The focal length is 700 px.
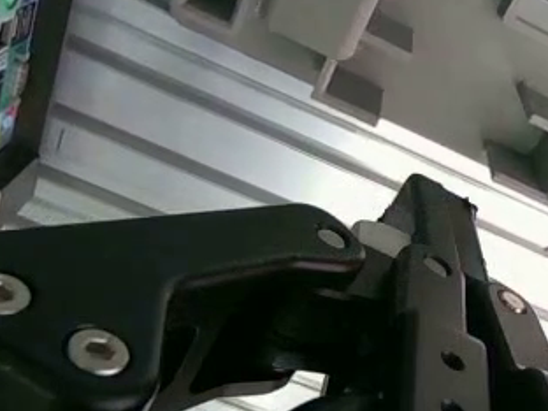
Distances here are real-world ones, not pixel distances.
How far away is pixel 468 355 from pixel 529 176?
0.255 meters

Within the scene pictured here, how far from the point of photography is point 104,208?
41.7cm

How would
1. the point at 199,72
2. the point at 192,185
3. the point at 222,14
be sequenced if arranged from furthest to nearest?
the point at 192,185 > the point at 199,72 > the point at 222,14

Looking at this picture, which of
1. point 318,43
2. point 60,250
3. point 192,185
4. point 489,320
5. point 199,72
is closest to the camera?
point 60,250

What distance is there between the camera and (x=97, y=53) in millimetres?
373

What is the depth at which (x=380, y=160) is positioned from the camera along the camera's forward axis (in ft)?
1.225

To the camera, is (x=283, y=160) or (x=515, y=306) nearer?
(x=515, y=306)

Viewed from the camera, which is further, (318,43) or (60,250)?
(318,43)

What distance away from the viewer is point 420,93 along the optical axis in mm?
344

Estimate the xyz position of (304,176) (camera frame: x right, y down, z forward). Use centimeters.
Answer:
(1.7, -1.6, 38.5)

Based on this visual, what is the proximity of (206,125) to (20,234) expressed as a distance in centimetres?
29.5

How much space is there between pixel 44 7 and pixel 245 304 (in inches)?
11.16

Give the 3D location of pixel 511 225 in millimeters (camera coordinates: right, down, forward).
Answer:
(134, 11, 378)

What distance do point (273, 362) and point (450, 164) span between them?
0.277 metres

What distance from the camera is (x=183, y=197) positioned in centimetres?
40.4

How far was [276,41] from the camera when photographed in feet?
1.138

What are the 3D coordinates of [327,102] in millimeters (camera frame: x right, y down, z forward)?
(24, -46, 315)

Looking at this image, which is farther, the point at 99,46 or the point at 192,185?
the point at 192,185

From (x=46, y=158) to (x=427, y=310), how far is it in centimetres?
33.8

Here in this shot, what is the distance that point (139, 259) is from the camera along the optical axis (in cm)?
9.3

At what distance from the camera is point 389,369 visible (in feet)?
0.310

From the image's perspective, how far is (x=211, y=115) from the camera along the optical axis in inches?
14.89

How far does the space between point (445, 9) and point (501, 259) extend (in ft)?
0.487
